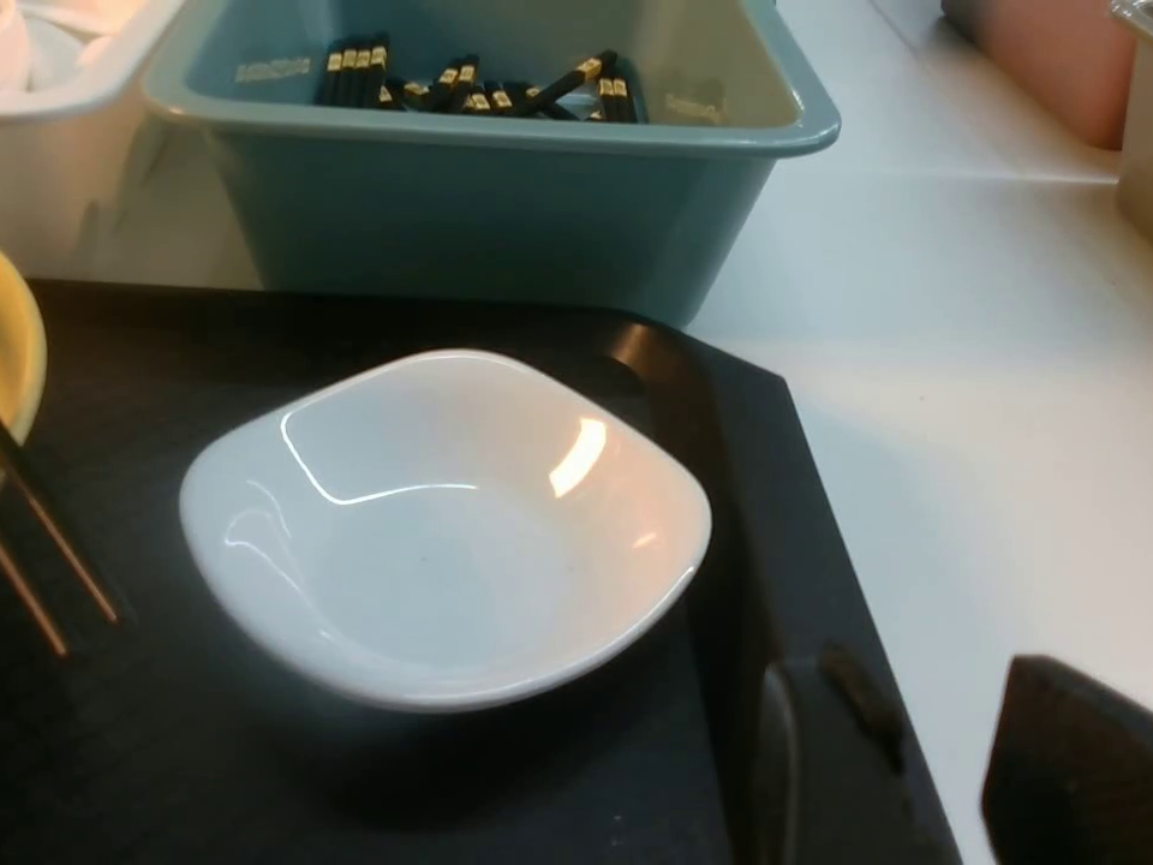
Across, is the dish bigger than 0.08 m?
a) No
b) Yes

b) Yes

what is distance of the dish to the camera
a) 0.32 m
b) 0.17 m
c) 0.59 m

a) 0.32 m

